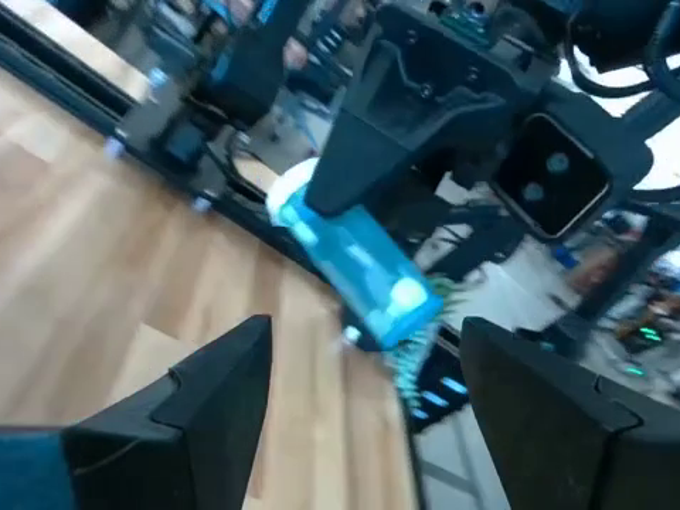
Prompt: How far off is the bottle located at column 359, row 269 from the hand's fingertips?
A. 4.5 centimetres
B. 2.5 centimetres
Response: A

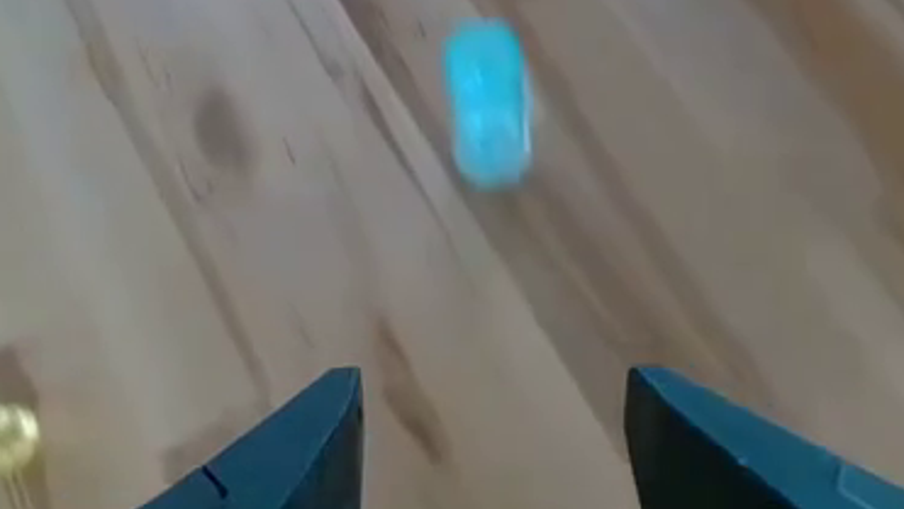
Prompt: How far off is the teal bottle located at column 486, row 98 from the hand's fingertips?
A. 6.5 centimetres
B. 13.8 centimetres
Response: B

